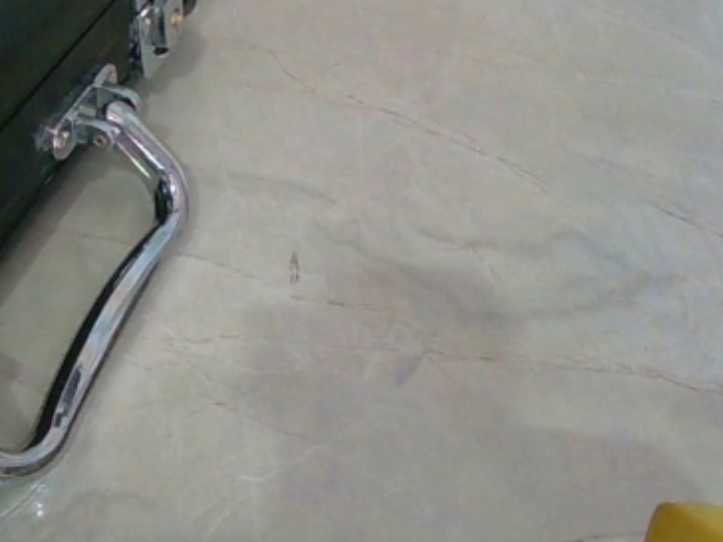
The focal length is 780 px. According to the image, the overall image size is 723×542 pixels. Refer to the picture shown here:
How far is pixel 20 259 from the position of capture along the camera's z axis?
19.8cm

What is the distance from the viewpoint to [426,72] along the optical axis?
283 mm

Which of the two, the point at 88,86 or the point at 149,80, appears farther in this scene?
the point at 149,80

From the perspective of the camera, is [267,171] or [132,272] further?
[267,171]

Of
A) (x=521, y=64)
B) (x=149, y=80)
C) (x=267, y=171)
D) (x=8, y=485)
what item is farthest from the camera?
(x=521, y=64)

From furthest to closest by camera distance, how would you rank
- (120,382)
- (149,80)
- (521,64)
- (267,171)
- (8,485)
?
(521,64) → (149,80) → (267,171) → (120,382) → (8,485)

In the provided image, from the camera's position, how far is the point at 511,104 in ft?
0.905

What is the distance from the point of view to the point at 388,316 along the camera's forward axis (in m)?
0.207

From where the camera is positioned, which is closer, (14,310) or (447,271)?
(14,310)

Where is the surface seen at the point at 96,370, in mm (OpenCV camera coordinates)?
(-63, 24, 179)

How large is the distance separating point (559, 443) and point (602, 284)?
0.054 m

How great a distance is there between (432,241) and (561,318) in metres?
0.040

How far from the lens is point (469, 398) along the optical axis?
0.194 m

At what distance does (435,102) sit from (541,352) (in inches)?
4.09

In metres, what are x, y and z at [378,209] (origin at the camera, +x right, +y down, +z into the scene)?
(0.004, -0.018, 0.233)

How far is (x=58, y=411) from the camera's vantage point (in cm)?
16.7

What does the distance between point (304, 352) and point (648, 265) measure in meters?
0.103

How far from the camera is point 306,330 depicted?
20.0 cm

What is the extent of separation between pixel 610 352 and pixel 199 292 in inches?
4.18

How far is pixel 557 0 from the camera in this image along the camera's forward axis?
327mm

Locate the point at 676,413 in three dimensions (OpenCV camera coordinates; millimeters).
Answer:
(74, 34, 200)

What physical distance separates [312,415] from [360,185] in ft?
0.269

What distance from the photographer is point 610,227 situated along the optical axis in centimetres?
24.1
